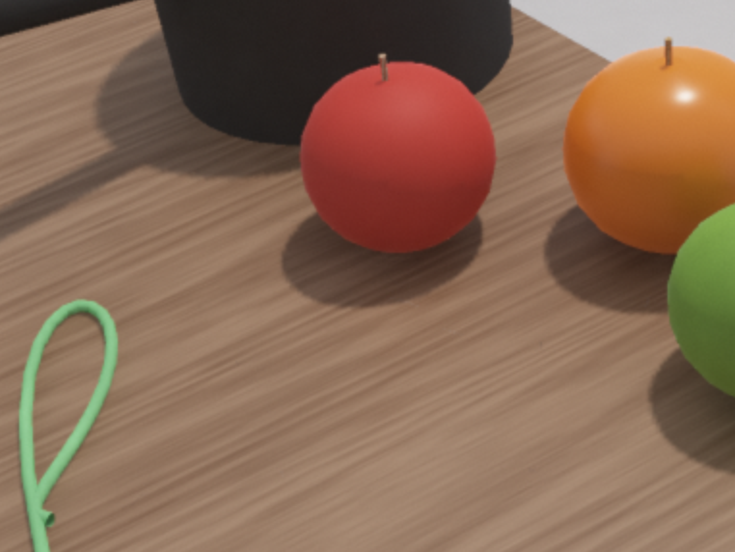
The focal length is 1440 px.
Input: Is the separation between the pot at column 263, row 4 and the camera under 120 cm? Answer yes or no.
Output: Yes.
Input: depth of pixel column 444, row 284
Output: The picture puts pixel column 444, row 284 at a depth of 54.7 cm.
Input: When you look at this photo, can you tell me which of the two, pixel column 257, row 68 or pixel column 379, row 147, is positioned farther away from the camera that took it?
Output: Ranking pixel column 257, row 68 and pixel column 379, row 147 by depth, the farther comes out as pixel column 257, row 68.
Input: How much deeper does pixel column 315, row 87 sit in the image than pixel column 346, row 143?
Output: Depth-wise, pixel column 315, row 87 exceeds pixel column 346, row 143 by 9.3 cm.
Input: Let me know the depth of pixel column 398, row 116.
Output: In camera coordinates, pixel column 398, row 116 has a depth of 52.3 cm.
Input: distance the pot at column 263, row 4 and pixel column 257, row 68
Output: The 3D distance between the pot at column 263, row 4 and pixel column 257, row 68 comes to 3.3 cm.
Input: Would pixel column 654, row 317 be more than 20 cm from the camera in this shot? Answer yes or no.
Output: Yes.
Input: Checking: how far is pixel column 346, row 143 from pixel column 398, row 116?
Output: Pixel column 398, row 116 lies at a distance from pixel column 346, row 143 of about 2.1 cm.
